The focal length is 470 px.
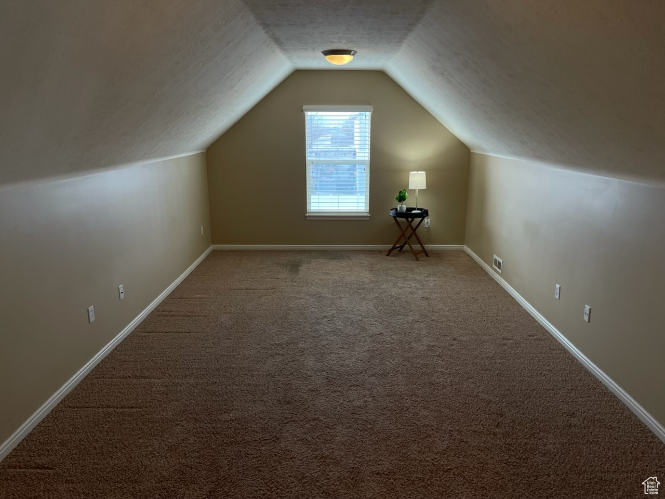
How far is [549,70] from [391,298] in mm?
2645

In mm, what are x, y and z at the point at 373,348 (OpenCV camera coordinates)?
(302, 734, 3520)

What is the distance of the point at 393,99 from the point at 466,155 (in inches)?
46.3

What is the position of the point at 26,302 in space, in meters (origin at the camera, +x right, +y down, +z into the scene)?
(-1.64, 0.28, 2.54)

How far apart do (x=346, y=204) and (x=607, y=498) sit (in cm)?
464

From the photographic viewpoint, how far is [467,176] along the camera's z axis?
6117mm

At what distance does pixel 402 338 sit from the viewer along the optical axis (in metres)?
3.68

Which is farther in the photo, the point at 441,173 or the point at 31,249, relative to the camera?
the point at 441,173

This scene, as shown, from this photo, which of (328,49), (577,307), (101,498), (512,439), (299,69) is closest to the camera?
(101,498)

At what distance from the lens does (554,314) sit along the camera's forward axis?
3.73 m

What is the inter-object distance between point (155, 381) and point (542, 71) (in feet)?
9.47

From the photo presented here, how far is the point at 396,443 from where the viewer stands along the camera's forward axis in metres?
2.46

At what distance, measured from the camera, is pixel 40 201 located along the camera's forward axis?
2646mm

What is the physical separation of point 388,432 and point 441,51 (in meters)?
2.61

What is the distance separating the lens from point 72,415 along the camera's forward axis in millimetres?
2695

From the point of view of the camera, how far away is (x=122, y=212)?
3.67 metres

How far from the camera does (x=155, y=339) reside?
12.0 ft

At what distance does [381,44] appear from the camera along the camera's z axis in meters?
4.12

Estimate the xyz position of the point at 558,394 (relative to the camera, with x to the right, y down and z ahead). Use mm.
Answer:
(1379, 884, 2900)

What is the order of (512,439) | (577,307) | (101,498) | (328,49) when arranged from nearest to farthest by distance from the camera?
(101,498)
(512,439)
(577,307)
(328,49)

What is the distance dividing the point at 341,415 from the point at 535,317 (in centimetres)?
217

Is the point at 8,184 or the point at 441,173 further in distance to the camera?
the point at 441,173
